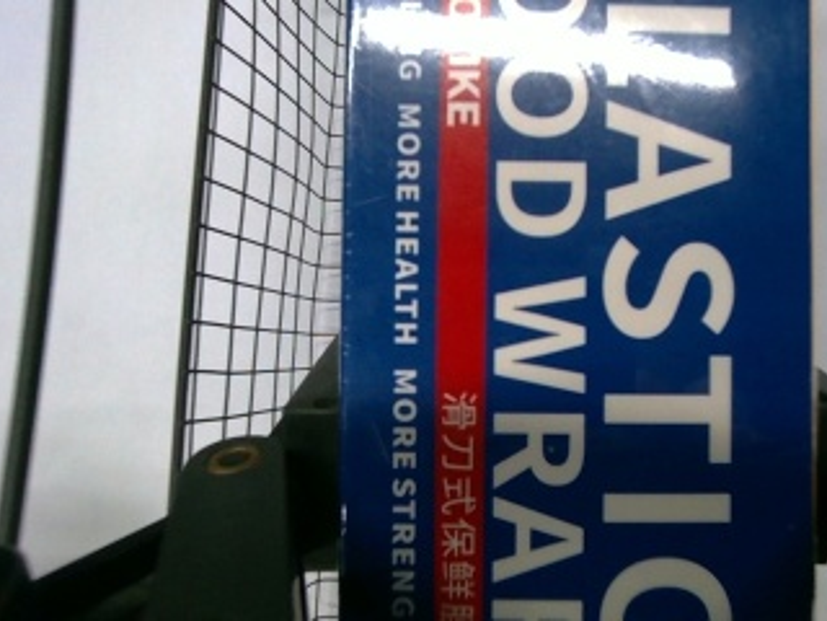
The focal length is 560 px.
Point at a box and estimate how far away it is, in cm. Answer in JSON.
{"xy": [580, 366], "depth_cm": 5.6}
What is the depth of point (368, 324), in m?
0.057
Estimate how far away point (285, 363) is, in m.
0.225
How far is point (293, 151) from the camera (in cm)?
23.4
